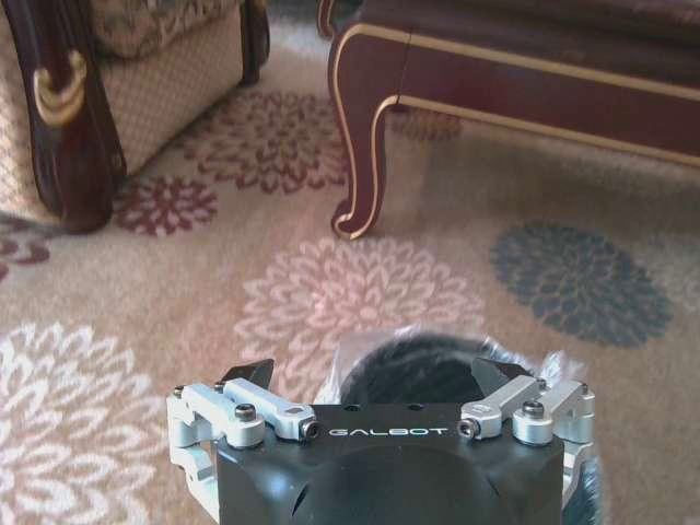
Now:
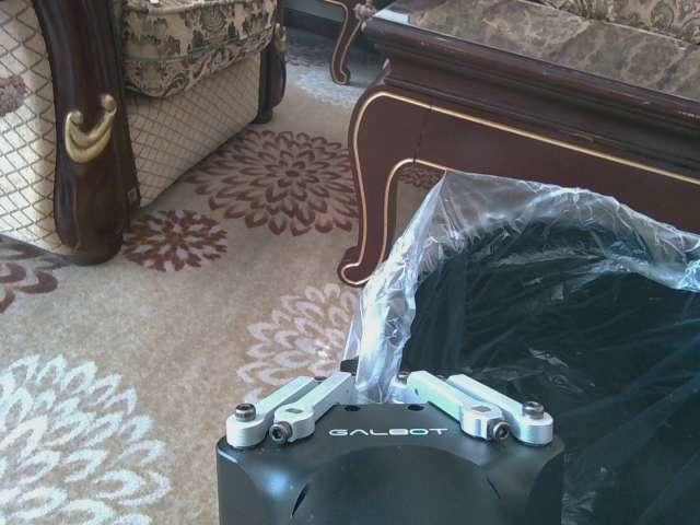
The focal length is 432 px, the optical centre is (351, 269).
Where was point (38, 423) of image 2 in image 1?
[39, 386]
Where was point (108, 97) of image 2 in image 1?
[76, 55]
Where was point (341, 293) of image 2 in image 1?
[336, 247]
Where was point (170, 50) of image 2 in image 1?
[136, 2]
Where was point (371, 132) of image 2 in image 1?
[350, 72]
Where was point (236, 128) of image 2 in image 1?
[221, 90]
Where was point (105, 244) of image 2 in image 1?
[93, 211]
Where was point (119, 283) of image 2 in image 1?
[112, 250]
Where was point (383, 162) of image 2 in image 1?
[366, 104]
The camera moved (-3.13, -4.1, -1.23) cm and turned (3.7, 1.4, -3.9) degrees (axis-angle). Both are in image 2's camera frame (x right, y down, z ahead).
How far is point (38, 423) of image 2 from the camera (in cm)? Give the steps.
In image 1: (39, 386)
Lens distortion: small
Corrected for the turn = (39, 386) rotated by (-3.7, -1.4, 3.9) degrees = (8, 396)
Shift in x = 8 − 38 = -30 px
Pixels from centre = 8 − 351 = -343 px
Depth = (focal length × move right − pixels from centre × move ahead) / shift = (432 × (-3.13) − (-343) × (-1.23)) / (-30) = (-1352.16 − 421.89) / (-30) = -1774.05 / (-30) = 59.1 cm
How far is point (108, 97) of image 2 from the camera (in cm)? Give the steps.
In image 1: (76, 55)
Lens distortion: small
Corrected for the turn = (76, 55) rotated by (-3.7, -1.4, 3.9) degrees = (84, 68)
Shift in y = 68 − 97 = -29 px
Pixels from centre = 68 − 269 = -201 px
Depth = (focal length × move down − pixels from centre × move ahead) / shift = (432 × (-4.1) − (-201) × (-1.23)) / (-29) = (-1771.2 − 247.23) / (-29) = -2018.43 / (-29) = 69.6 cm
